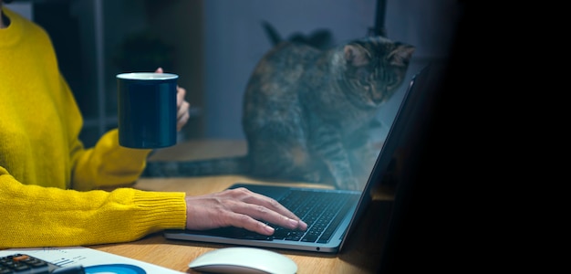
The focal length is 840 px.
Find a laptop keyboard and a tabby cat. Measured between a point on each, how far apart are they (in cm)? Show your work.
Laptop keyboard: at (308, 212), depth ~ 107.1 cm
Tabby cat: at (310, 113), depth ~ 141.4 cm
Offset across the image ~ 13.5 cm
Depth offset = 141.4 - 107.1 = 34.3 cm
Total distance = sqrt(offset across the image**2 + depth offset**2) = sqrt(13.5**2 + 34.3**2) = 36.9 cm
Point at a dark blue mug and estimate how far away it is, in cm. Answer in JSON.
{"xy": [147, 110], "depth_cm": 103.1}
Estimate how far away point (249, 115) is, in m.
1.482
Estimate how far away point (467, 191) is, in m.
1.133
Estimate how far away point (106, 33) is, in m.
1.850
